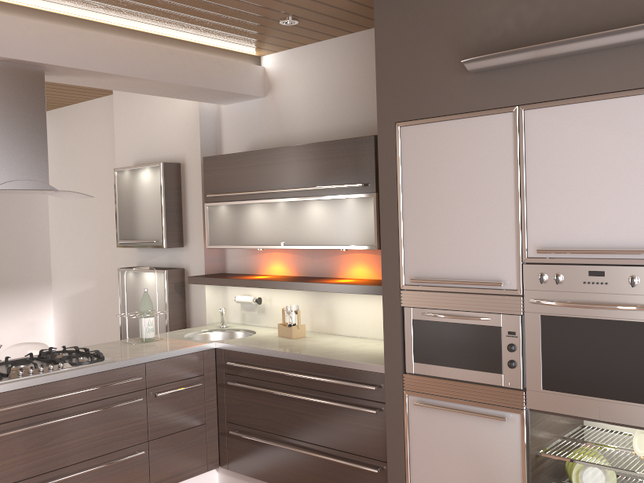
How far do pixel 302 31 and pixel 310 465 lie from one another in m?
2.41

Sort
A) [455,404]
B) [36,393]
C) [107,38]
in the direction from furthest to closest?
[107,38] > [36,393] > [455,404]

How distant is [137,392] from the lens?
375 cm

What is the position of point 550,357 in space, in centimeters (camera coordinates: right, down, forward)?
(90, 46, 274)

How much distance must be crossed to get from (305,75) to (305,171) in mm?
745

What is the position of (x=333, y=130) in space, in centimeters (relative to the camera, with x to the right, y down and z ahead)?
(7, -67, 420)

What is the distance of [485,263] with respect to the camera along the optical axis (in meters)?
2.92

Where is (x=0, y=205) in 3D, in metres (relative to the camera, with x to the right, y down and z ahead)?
(-2.86, -0.32, 6.20)

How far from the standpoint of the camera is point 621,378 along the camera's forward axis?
8.42 ft

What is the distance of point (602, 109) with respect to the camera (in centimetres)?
258

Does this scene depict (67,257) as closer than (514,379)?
No

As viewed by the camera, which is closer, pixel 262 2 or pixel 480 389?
pixel 480 389

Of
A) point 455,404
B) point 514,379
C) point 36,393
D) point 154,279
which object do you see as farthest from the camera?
point 154,279

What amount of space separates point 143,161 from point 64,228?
5.18ft

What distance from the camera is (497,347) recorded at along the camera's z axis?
2897 millimetres

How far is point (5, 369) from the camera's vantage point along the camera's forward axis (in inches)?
138

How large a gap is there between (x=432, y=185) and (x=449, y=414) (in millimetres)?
1010

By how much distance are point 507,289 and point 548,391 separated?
0.43 m

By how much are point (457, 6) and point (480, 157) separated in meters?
0.65

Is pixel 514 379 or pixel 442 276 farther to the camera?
pixel 442 276

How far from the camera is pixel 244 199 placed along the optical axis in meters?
4.29

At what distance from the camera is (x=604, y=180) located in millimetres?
2585

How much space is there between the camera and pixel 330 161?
3.82 m
